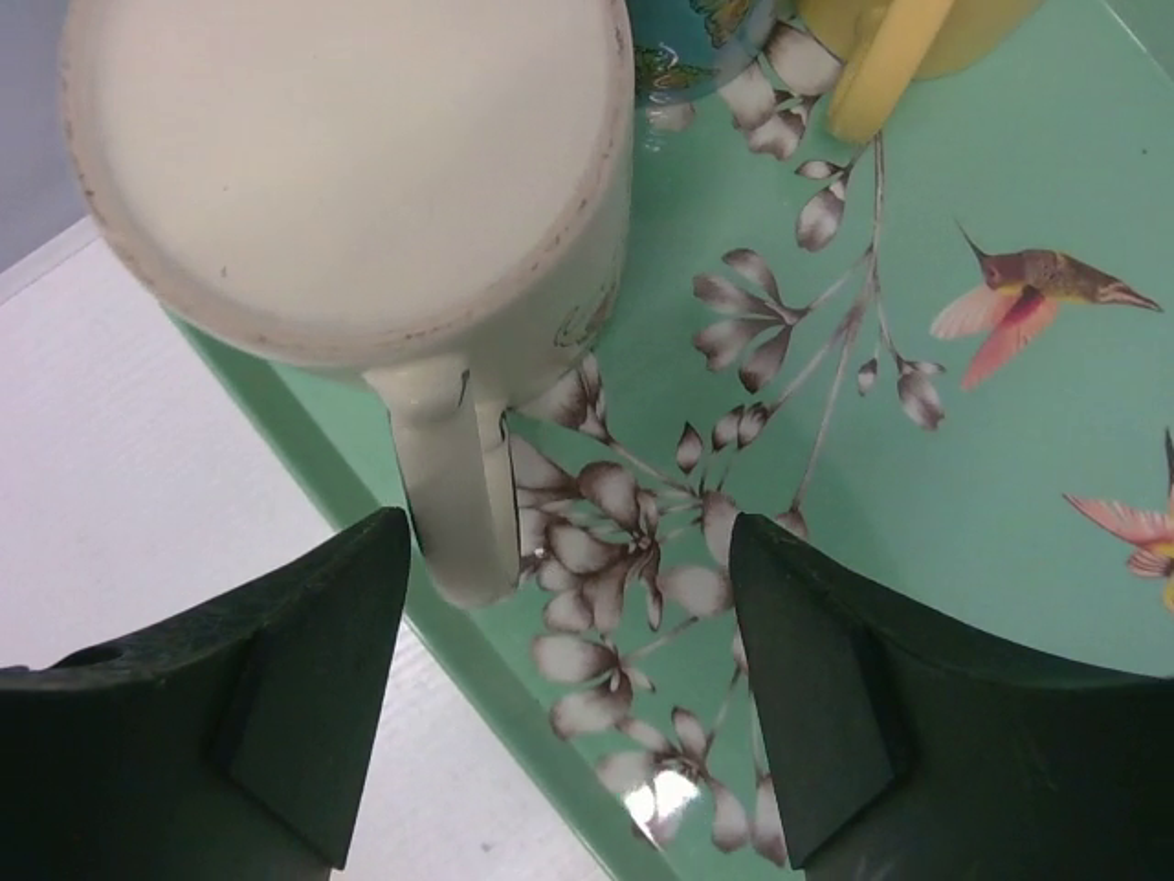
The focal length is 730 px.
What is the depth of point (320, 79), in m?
0.117
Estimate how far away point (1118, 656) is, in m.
0.223
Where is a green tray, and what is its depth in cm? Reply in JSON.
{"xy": [967, 472], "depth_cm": 22.6}
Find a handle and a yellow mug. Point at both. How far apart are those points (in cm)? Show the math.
Handle: at (450, 439), depth ~ 12.7 cm
Yellow mug: at (890, 44), depth ~ 17.8 cm
Difference across the image ~ 14.0 cm
Depth difference = 17.8 - 12.7 = 5.1 cm
Total distance = sqrt(difference across the image**2 + depth difference**2) = sqrt(14.0**2 + 5.1**2) = 14.9 cm
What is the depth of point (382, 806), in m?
0.228
